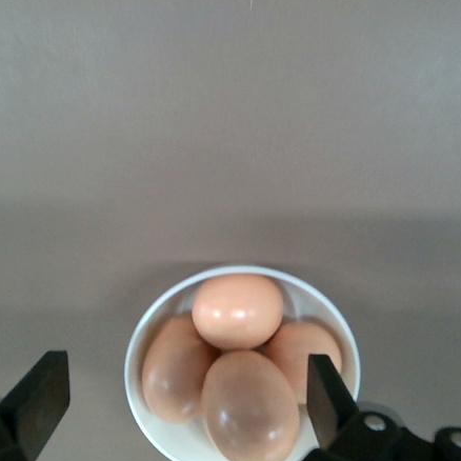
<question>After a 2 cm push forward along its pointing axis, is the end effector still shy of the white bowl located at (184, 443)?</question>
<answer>yes</answer>
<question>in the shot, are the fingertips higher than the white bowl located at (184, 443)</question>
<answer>Yes.</answer>
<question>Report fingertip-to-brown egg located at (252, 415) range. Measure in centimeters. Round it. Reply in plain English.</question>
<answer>The fingertips are 4 cm from the brown egg located at (252, 415).</answer>
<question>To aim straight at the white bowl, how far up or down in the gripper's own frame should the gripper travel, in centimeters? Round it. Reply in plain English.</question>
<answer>Estimate: 7 cm down.</answer>
